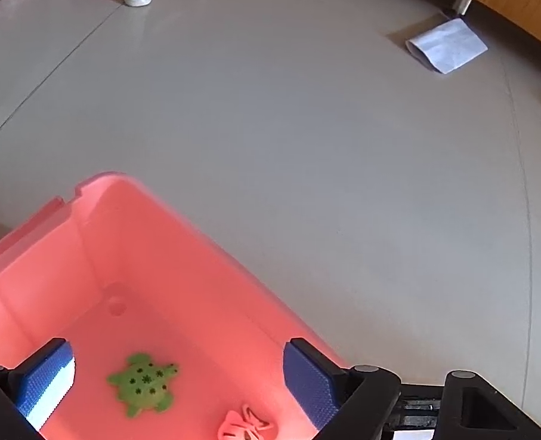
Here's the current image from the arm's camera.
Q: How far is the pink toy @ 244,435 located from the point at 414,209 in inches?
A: It comes to 15.2 inches.
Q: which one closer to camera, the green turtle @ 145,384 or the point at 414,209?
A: That would be the green turtle @ 145,384.
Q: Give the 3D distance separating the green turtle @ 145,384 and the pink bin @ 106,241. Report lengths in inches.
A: Around 5.4 inches.
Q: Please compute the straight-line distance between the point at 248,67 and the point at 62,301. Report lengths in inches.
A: Around 18.2 inches, point to point.
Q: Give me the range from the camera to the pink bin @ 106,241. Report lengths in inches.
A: Approximately 14.5 inches.
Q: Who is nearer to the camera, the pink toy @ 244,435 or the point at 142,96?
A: The pink toy @ 244,435.
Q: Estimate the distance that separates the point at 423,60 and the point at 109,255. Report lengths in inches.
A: Looks like 28.7 inches.
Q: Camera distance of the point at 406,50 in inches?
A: Looks like 32.5 inches.
